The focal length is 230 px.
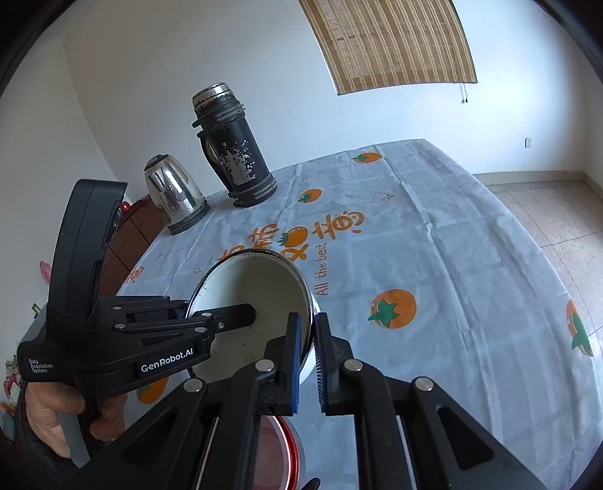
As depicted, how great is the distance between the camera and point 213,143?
485mm

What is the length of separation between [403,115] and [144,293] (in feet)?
6.161

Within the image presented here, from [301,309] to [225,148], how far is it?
48.9cm

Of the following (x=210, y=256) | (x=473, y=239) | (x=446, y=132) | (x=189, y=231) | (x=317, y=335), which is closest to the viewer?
(x=317, y=335)

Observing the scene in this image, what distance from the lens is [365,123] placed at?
1491 mm

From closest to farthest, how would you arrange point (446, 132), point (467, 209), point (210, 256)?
point (467, 209), point (210, 256), point (446, 132)

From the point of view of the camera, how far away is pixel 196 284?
1.339 ft

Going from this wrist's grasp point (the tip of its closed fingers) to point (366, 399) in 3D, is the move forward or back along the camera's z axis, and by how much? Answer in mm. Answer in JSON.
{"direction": "back", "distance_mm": 69}

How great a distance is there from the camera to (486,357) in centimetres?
16.0

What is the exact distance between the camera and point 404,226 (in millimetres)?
336

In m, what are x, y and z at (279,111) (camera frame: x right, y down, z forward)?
(-0.189, -1.132, 1.504)

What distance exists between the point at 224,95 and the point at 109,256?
6.632 feet

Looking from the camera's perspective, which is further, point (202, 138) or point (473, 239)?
point (202, 138)

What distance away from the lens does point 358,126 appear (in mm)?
1521

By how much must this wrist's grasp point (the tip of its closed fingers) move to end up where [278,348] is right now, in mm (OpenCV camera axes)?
(-12, 1, -35)

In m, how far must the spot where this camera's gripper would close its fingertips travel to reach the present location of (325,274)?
0.196

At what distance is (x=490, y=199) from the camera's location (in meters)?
0.307

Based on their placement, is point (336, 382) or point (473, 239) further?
point (473, 239)

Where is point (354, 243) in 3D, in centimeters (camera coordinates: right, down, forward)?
(7.8, -2.5, 34.7)

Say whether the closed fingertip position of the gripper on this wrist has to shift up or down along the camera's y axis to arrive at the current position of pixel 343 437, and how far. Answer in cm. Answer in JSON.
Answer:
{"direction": "down", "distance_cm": 12.3}

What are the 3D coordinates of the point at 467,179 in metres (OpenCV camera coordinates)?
(0.338, -0.165, 0.371)

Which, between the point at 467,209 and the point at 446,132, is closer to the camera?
the point at 467,209

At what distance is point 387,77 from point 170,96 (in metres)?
1.785

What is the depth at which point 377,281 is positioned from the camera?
28.2 centimetres

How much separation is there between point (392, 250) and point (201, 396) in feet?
0.984

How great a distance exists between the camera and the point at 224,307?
0.529 ft

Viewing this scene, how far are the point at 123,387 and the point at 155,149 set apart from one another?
2466mm
